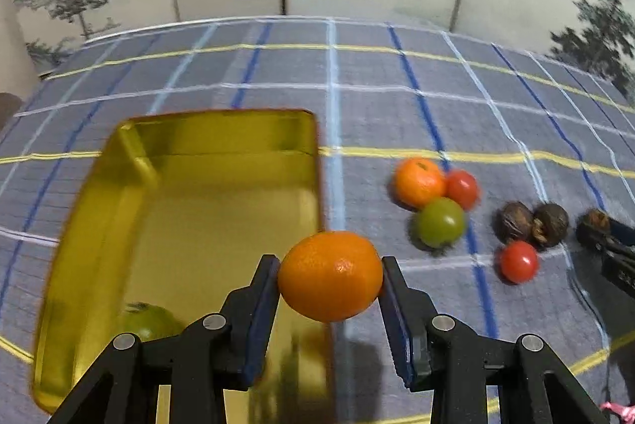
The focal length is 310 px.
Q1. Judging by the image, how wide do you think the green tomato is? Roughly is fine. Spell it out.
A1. four centimetres

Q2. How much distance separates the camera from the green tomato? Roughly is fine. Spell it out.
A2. twenty centimetres

